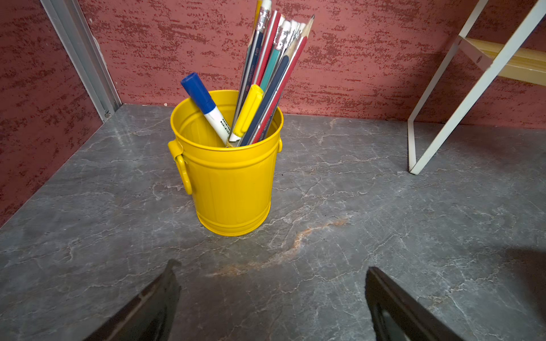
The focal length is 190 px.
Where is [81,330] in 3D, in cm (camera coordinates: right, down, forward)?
(-14.6, 11.6, 14.7)

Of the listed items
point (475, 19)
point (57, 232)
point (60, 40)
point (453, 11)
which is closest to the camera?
point (57, 232)

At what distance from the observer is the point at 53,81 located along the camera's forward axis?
0.298m

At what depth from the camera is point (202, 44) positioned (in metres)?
0.356

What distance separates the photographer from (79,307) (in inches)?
6.16

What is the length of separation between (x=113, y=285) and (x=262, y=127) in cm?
18.5

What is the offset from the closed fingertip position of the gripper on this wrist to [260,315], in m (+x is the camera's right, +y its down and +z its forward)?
(-0.009, 0.068, 0.070)

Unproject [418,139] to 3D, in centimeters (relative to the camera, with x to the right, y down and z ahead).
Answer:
(30.9, -5.8, 40.1)

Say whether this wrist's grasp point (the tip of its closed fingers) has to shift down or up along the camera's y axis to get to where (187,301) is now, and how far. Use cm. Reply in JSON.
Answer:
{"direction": "down", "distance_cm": 5.8}

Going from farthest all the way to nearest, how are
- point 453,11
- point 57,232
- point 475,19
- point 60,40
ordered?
point 453,11 > point 475,19 > point 60,40 > point 57,232

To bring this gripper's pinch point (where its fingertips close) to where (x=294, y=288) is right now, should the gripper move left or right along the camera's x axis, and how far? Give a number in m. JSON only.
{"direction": "right", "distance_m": 0.022}

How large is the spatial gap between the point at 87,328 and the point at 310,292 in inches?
7.16

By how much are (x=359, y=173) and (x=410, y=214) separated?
8.4cm

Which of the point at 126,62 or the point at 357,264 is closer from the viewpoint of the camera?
the point at 357,264

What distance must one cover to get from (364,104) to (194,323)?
492 mm

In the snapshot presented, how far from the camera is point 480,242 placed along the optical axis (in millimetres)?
240

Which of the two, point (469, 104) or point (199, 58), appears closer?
point (469, 104)

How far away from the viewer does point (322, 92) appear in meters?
0.431

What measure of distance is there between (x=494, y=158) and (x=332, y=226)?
1.338ft

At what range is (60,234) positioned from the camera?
0.638 ft

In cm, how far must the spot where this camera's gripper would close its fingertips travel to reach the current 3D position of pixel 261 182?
8.9

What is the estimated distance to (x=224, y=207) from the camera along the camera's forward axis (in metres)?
0.179

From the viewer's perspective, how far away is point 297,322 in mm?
164

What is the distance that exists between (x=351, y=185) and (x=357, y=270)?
0.117m

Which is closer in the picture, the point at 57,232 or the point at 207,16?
the point at 57,232

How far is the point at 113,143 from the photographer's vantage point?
0.296 meters

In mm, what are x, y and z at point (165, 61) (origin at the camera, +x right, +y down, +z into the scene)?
(-205, -195, 370)
